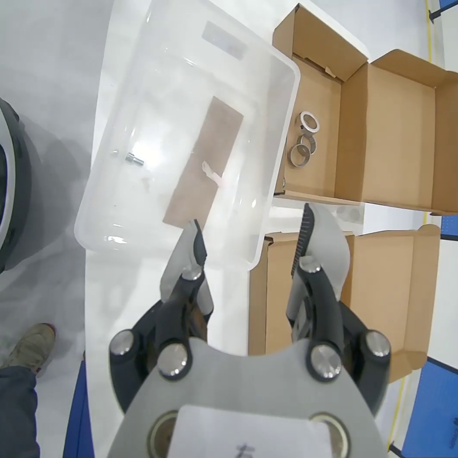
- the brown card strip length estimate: 214 millimeters
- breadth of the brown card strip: 60 millimeters
